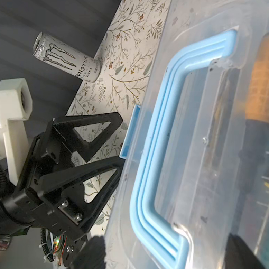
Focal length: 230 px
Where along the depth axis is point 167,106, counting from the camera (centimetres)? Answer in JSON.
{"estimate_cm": 16.2}
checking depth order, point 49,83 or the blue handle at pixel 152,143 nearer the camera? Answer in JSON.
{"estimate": "blue handle at pixel 152,143"}
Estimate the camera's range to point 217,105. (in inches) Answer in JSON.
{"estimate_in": 5.4}
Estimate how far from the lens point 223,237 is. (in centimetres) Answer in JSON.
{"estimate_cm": 13.4}
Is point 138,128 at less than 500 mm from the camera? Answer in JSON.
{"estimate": true}
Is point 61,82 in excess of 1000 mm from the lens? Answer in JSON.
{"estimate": false}
